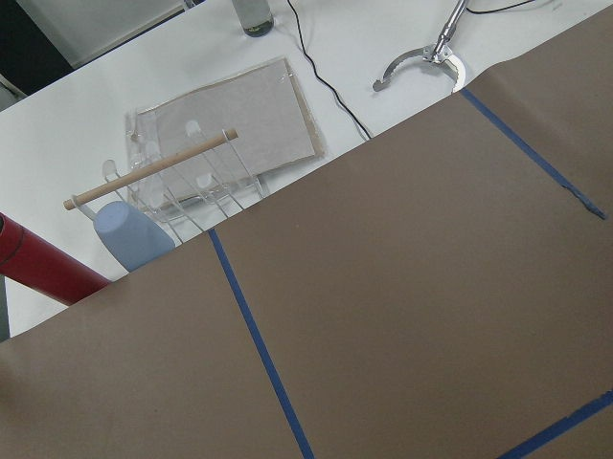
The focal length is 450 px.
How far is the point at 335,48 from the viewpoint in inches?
34.87

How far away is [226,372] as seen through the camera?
1.677 feet

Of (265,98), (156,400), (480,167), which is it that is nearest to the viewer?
(156,400)

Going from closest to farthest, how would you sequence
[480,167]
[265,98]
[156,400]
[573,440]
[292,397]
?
1. [573,440]
2. [292,397]
3. [156,400]
4. [480,167]
5. [265,98]

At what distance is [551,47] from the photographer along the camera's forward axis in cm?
62.6

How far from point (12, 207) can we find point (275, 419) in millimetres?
725

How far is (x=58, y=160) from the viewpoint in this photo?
2.999 feet

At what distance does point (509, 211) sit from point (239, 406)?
1.246 ft

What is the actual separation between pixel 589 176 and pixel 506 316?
203mm

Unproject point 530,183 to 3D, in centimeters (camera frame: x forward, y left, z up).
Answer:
(53.4, -26.8, 5.9)

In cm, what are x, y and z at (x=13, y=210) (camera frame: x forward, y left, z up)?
(87.2, 57.6, 4.2)

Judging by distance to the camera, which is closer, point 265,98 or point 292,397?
point 292,397

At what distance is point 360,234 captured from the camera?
55.6 cm

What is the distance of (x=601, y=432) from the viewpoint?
40.0 cm

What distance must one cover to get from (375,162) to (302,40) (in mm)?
449

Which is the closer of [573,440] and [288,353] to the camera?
[573,440]

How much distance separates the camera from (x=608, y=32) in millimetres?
615

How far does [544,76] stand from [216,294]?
20.70 inches

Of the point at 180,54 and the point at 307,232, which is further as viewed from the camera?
the point at 180,54

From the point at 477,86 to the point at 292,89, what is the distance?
354 mm

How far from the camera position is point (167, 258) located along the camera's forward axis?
1.993 ft

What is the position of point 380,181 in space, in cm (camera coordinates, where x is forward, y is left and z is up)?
(58.7, -9.7, 6.7)

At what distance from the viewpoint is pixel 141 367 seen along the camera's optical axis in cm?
53.9
